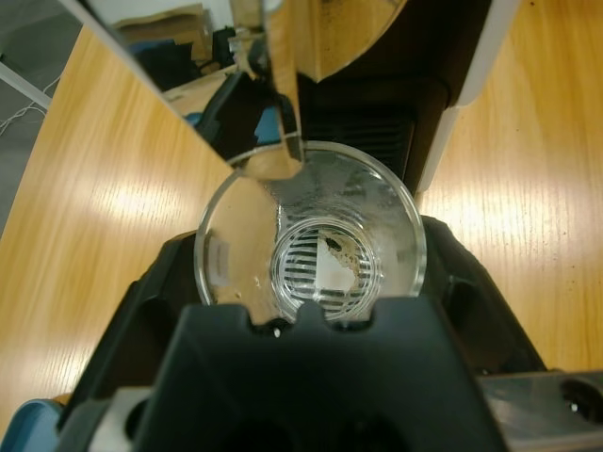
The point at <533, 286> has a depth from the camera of 6.4 in.
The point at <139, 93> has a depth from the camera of 11.4 in.
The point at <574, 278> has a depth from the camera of 6.2 in.
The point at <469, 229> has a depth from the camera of 7.1 in.
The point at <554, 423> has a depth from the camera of 1.7 in.
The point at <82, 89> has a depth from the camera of 12.4 in.
